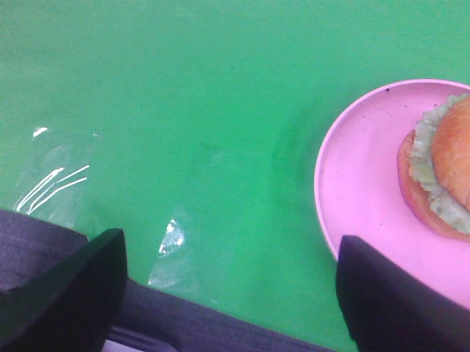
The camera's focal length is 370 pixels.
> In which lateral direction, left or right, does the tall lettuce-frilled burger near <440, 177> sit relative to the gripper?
right
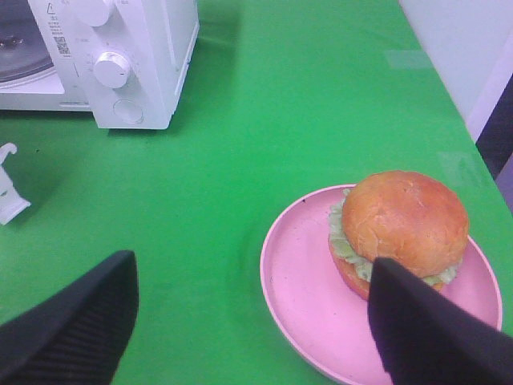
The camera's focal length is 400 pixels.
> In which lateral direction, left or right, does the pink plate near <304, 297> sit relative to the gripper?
right
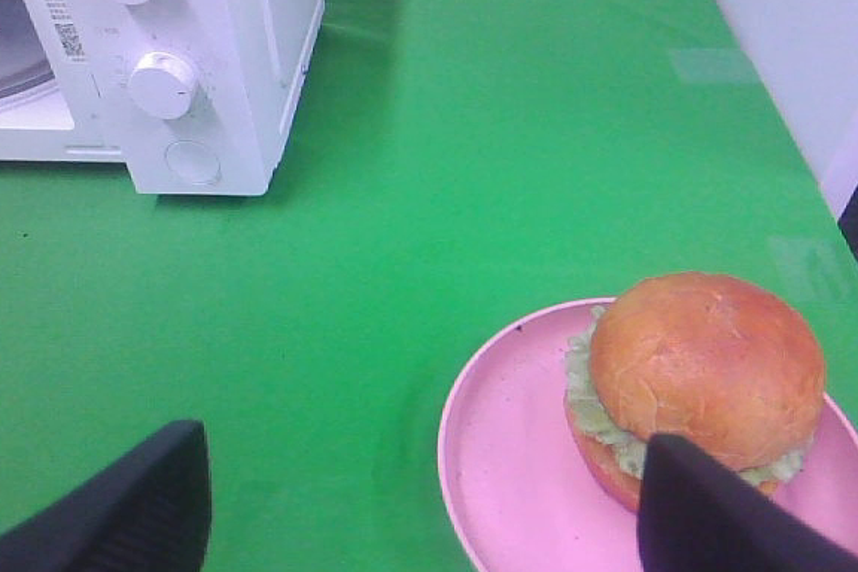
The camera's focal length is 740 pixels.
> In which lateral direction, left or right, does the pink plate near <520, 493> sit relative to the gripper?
right
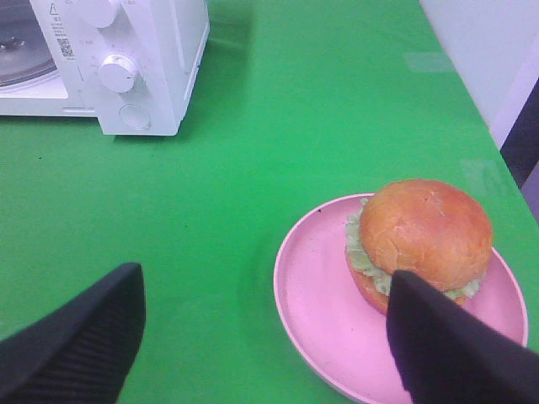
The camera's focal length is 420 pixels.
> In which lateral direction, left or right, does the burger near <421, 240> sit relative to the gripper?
right
